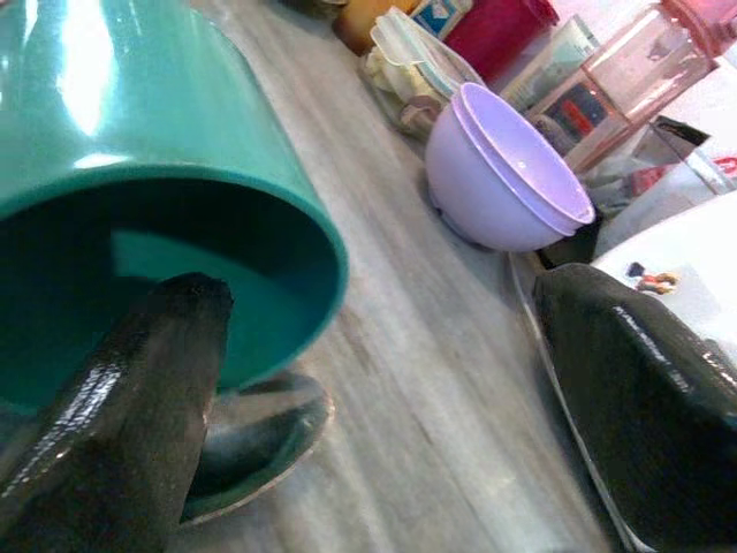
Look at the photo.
Operator: Is point (348, 515) nearer to the point the photo was taken from than point (139, 125)?
Robot: No
Operator: Does point (342, 326) appear deeper in the image than point (90, 58)?
Robot: Yes
Operator: In this photo, does point (179, 88) lie less than 5 in from the point the shot was taken from?
Robot: Yes
